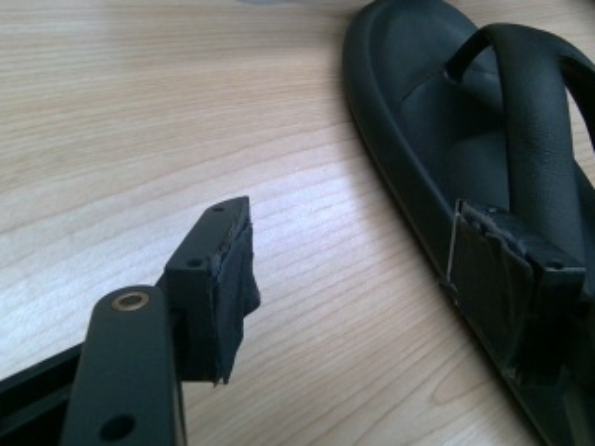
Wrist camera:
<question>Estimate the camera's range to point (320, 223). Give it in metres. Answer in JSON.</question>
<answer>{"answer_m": 0.171}</answer>
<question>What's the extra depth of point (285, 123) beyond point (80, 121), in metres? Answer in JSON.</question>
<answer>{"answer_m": 0.031}</answer>
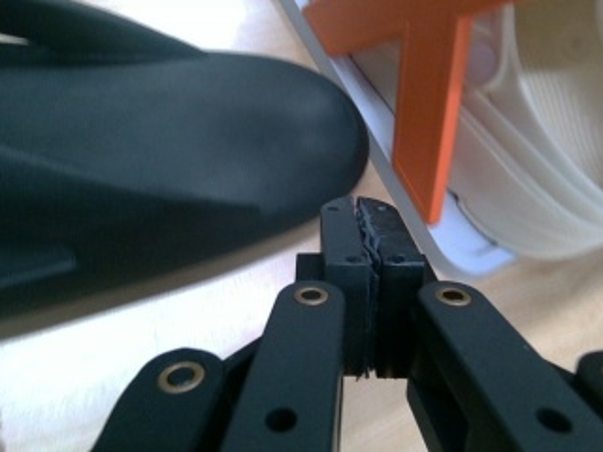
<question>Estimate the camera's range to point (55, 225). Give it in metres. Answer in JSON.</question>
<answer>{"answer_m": 0.130}</answer>
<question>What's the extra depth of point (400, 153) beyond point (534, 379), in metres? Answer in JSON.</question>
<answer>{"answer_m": 0.142}</answer>
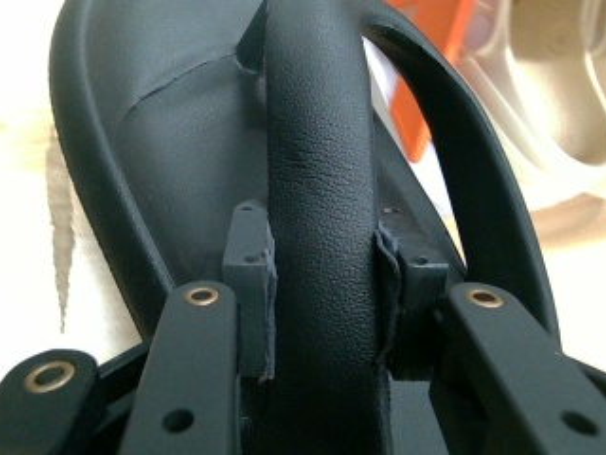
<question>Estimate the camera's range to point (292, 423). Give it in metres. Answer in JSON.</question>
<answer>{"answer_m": 0.080}</answer>
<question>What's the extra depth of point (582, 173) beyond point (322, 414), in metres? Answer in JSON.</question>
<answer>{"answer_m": 0.141}</answer>
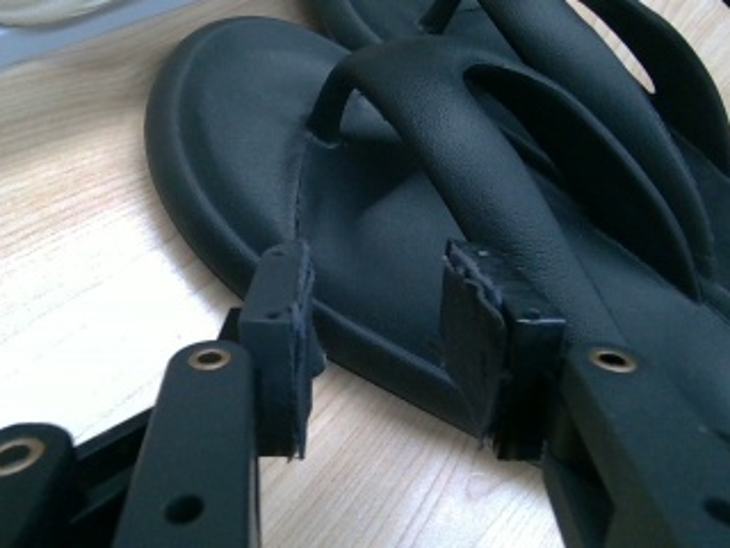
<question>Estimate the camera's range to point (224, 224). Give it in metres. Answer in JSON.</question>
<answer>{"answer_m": 0.145}</answer>
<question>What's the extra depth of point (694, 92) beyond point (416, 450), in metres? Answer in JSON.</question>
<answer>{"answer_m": 0.099}</answer>
